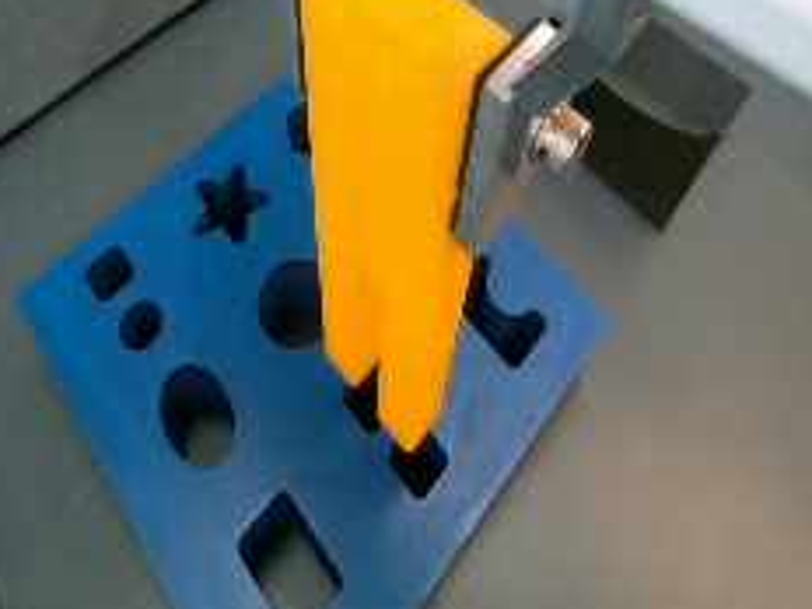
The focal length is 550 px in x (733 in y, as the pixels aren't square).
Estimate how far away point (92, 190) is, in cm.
38.7
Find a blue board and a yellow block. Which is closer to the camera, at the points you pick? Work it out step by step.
Blue board: pixel (194, 306), depth ~ 29.3 cm
Yellow block: pixel (393, 61), depth ~ 12.3 cm
Comparison: 12.3 < 29.3
Closer: yellow block
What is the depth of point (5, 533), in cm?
28.8
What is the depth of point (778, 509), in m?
0.30
